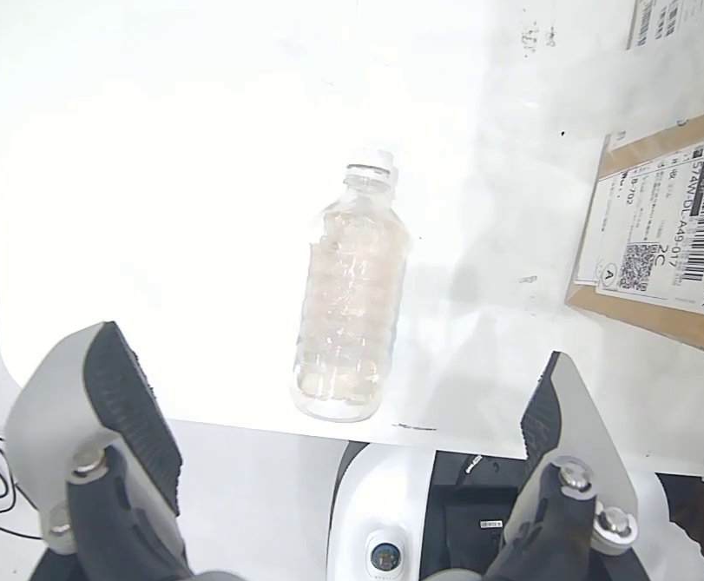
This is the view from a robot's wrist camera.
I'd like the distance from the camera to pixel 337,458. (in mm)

993 mm.

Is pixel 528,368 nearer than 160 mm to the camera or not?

No.

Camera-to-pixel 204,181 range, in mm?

318 mm.

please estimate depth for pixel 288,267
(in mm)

323 mm.

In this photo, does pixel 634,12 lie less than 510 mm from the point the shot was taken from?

Yes.

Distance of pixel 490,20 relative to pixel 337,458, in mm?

928 mm.

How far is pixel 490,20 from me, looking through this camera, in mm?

301 mm.

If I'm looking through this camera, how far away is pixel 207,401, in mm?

335 mm.

